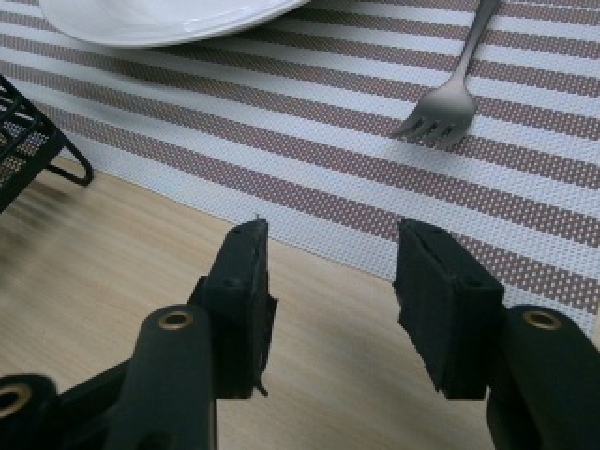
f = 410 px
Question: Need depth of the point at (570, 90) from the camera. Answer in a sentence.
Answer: The camera is separated from the point at (570, 90) by 0.164 metres.

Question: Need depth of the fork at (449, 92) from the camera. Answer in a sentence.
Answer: The camera is separated from the fork at (449, 92) by 0.172 metres.

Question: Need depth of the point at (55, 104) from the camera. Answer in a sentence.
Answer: The camera is separated from the point at (55, 104) by 0.227 metres.

